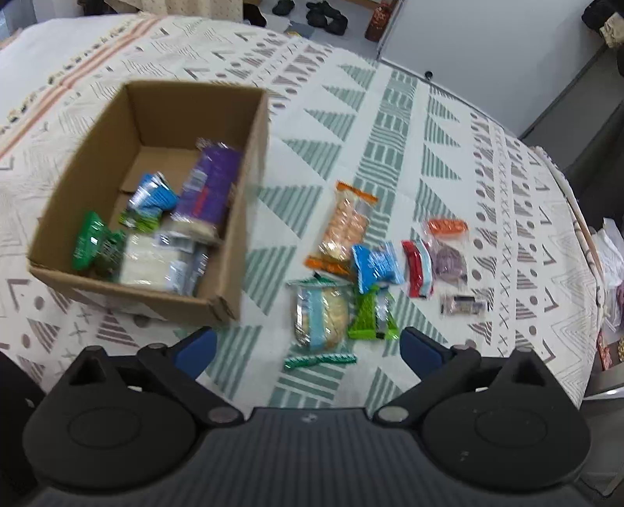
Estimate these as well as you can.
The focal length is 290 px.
Query: Which is nearest the camera out of point (415, 300) and point (114, 344)?
Result: Point (114, 344)
Query: In terms of distance to the camera, which is greater: point (401, 366) or point (436, 151)?
Result: Point (436, 151)
Query: Give the depth of point (163, 339) relative to the camera. Round it.
Result: ~9 in
Query: Tell me the distance from the camera to point (381, 83). Round it.
Result: ~17 in
Query: Let me know the depth of point (138, 334). Round it.
Result: ~9 in
Query: What distance separates point (138, 334) from point (415, 300)? Round it.
Result: ~11 in
